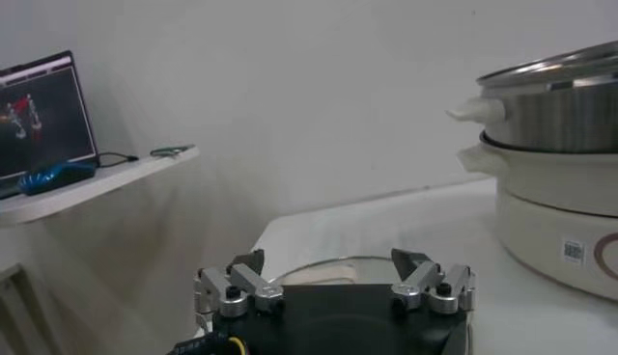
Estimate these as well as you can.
What's the camera's distance to point (442,97)? (in centimetres) Answer in JSON.
Answer:
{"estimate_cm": 64.8}
Tell me the distance from the viewpoint to point (82,104). (in centimetres) Answer in JSON.
Answer:
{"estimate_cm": 69.5}
Which of the two, point (485,144) or point (242,207), is further from the camera? Answer in JSON.
Answer:
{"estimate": "point (242,207)"}
closest to cam between point (113,16) and point (177,266)? Answer in JSON.
Answer:
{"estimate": "point (113,16)"}
Is point (563,134) less than 16 centimeters from the camera? Answer in JSON.
Answer:
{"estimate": false}
